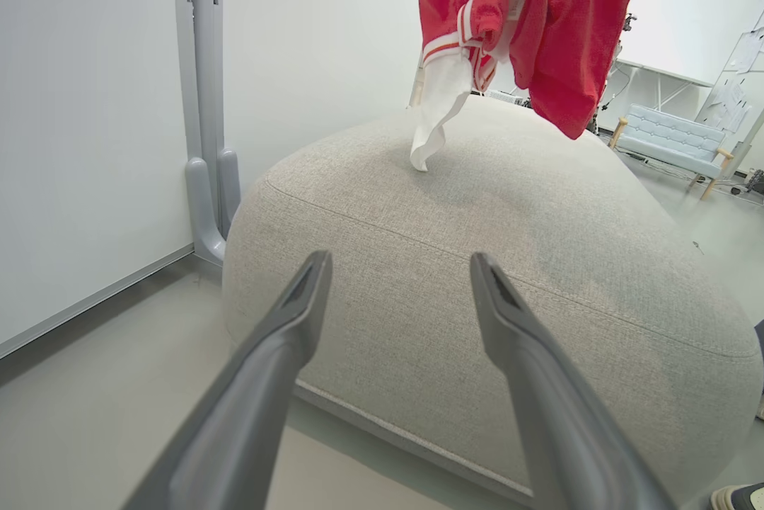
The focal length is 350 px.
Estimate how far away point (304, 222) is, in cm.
33.5
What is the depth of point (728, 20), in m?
2.71
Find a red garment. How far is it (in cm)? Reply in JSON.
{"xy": [567, 29], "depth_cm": 29.5}
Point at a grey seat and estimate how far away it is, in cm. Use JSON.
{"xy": [526, 195], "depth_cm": 37.8}
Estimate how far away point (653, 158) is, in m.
2.33
